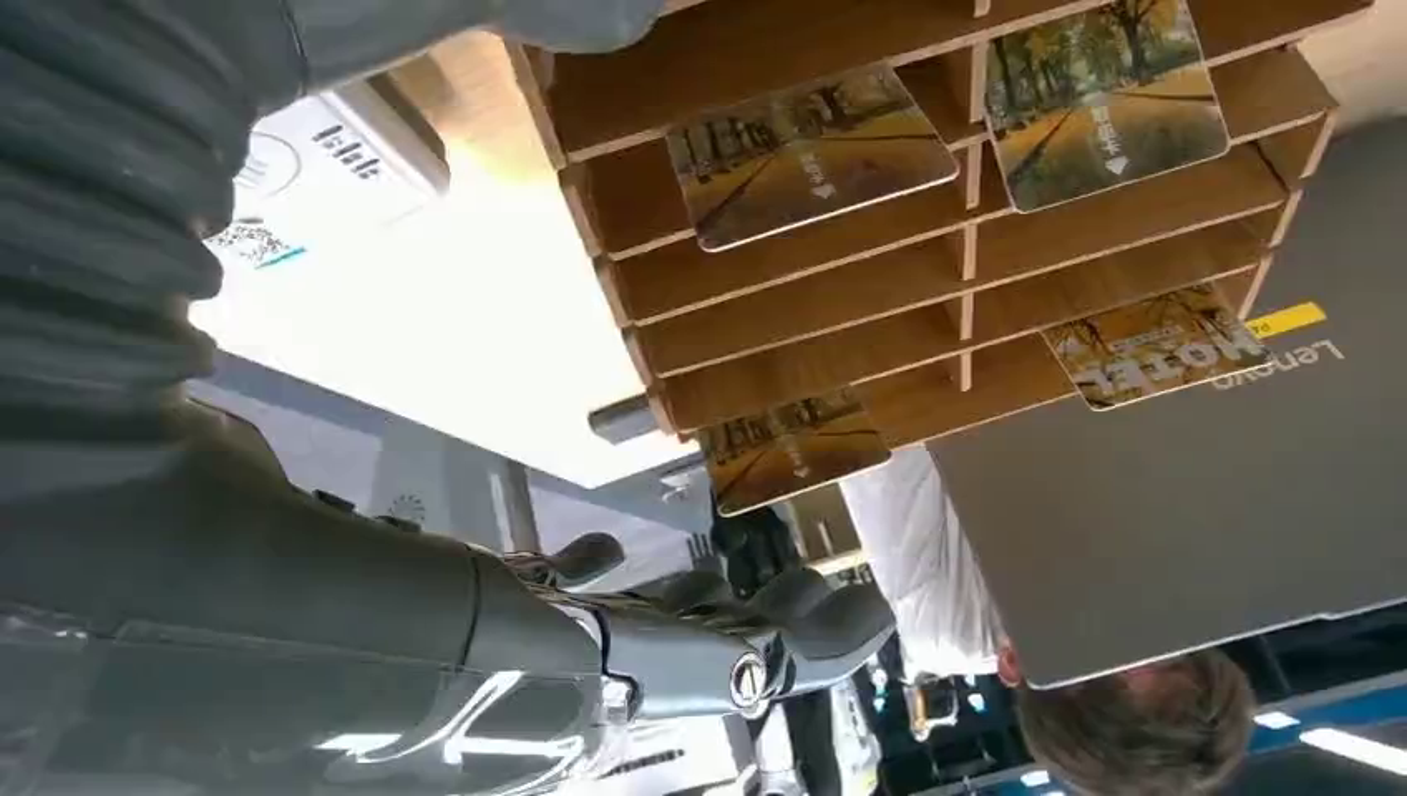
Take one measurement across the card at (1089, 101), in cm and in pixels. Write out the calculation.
True span: about 5.2 cm
Edge pixels: (992, 130), (1205, 67)
Span in the image = sqrt((1205 - 992)^2 + (130 - 67)^2) = 222 px
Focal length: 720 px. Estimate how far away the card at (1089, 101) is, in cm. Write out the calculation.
Distance = focal length * true span / span in the image = 720 * 5.2 / 222 = 16.9 cm
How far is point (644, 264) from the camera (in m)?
0.20
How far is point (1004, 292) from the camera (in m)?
0.24
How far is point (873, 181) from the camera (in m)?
0.14
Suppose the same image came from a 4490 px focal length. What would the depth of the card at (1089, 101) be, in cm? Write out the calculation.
Distance = focal length * true span / span in the image = 4490 * 5.2 / 222 = 105.2 cm
